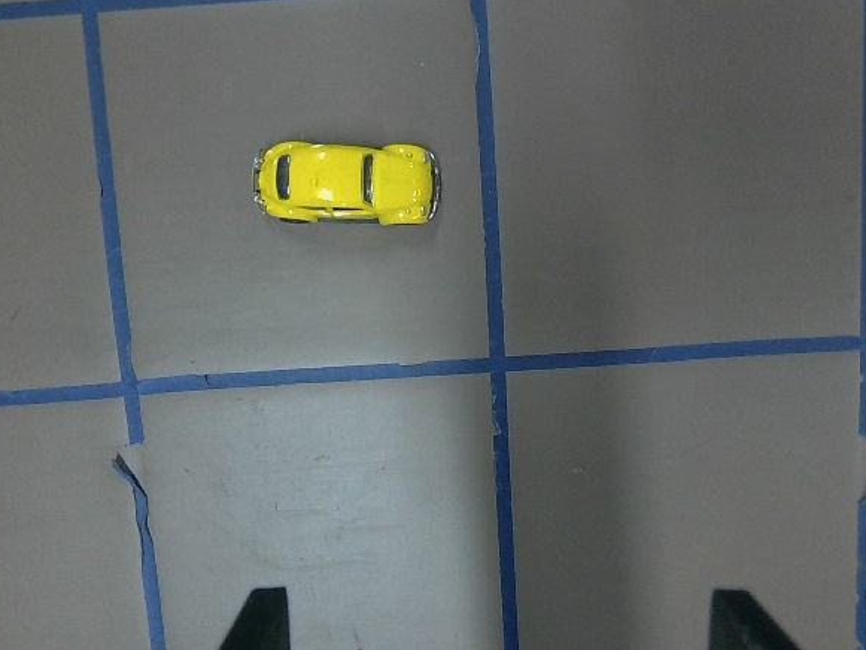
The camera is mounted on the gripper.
> The car at (x=306, y=182) relative to the end effector axis, up/down, as seen from the wrist camera?
A. 0.135 metres down
B. 0.135 metres up
B.
> Along the line the hand is pointing, how far ahead of the fingertips does the car at (x=306, y=182) lie?
A. 0.183 metres
B. 0.268 metres
B.
> distance left right from fingers to the car at (x=306, y=182)?
A. 0.093 metres right
B. 0.093 metres left
B.
